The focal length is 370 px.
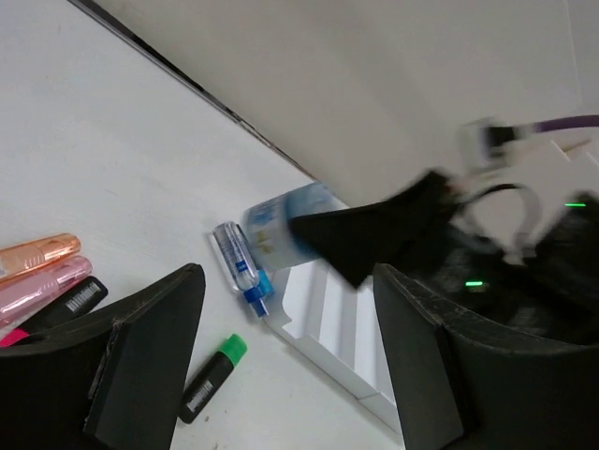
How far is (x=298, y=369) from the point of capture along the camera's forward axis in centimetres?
48.8

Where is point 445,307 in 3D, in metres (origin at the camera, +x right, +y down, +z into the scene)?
(0.037, 0.020, 0.095)

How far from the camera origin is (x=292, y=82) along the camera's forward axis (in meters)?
0.663

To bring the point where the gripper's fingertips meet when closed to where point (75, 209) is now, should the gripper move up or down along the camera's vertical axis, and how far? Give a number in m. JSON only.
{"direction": "up", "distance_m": 0.036}

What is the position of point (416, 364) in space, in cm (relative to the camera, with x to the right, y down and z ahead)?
(2.9, 3.4, 9.3)

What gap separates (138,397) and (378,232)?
19.7 cm

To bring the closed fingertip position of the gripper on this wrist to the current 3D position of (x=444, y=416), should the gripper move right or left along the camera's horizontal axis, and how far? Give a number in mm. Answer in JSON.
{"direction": "right", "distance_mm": 36}

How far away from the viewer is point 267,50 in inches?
23.96

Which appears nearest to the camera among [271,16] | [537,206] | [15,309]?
[15,309]

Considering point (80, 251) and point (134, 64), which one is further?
point (134, 64)

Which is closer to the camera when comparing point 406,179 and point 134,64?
point 134,64

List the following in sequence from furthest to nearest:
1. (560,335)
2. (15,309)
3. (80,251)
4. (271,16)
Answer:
1. (271,16)
2. (80,251)
3. (15,309)
4. (560,335)

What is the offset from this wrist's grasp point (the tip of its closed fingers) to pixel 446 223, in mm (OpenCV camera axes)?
(103, -21, 95)

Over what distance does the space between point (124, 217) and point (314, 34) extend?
0.424 m

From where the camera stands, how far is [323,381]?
1.696 ft

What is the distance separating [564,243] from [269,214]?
210 millimetres

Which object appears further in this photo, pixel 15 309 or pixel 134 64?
pixel 134 64

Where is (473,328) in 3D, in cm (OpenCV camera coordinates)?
(3.7, 2.1, 7.9)

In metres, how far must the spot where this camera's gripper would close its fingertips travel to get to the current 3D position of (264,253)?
0.170

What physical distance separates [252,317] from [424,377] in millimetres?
400

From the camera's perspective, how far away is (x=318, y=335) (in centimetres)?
52.6

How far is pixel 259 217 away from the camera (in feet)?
1.027

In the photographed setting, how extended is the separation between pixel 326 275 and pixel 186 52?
1.438 feet

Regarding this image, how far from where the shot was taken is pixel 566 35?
25.70 inches

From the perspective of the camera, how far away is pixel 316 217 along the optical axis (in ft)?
0.920

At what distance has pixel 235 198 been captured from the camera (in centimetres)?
56.0

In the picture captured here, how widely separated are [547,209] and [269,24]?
69.6 centimetres
